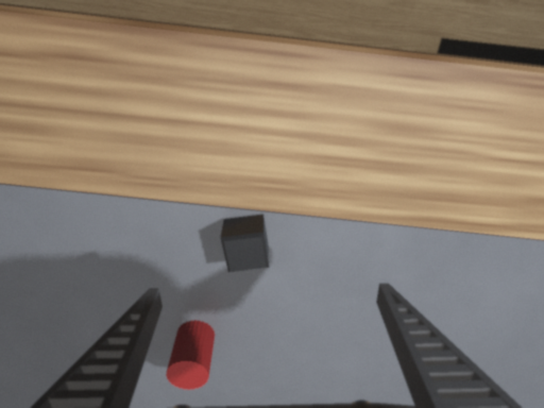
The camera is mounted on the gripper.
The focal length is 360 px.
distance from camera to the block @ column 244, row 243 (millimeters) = 167
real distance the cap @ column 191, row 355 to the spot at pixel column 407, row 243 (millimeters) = 130
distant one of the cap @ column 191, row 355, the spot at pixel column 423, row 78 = cap @ column 191, row 355
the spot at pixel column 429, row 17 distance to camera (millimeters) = 952
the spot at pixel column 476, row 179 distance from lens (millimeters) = 180
